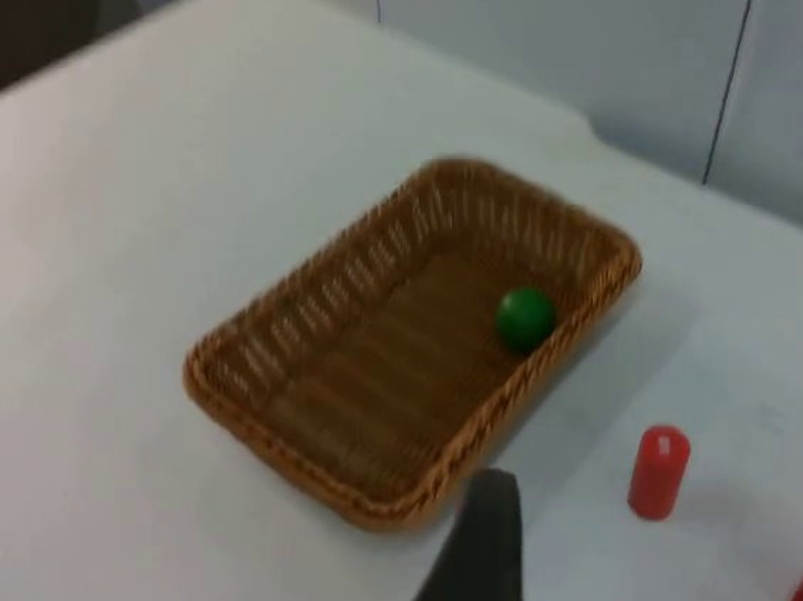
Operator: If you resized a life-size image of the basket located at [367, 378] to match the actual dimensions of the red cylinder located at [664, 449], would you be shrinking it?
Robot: Yes
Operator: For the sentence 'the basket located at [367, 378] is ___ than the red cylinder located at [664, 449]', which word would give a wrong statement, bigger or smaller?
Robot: Smaller
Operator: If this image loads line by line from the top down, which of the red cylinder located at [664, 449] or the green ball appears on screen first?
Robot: The green ball
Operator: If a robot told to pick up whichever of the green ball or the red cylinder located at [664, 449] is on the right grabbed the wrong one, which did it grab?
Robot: The green ball
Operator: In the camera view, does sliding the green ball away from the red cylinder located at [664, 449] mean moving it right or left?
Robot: Left
